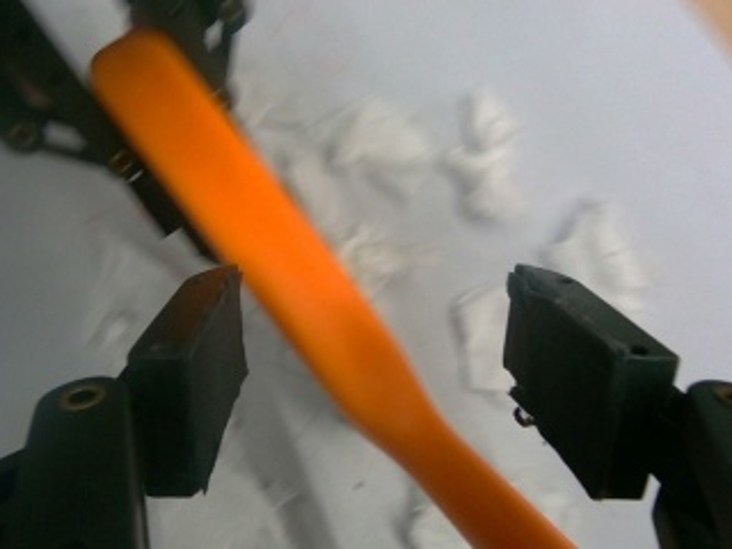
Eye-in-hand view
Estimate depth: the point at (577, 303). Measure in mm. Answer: 85
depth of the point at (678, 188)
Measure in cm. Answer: 29
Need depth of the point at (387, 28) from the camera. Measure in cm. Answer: 29
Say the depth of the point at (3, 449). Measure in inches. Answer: 7
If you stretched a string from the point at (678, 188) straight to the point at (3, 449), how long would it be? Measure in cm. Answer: 35
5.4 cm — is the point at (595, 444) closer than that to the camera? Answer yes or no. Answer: no
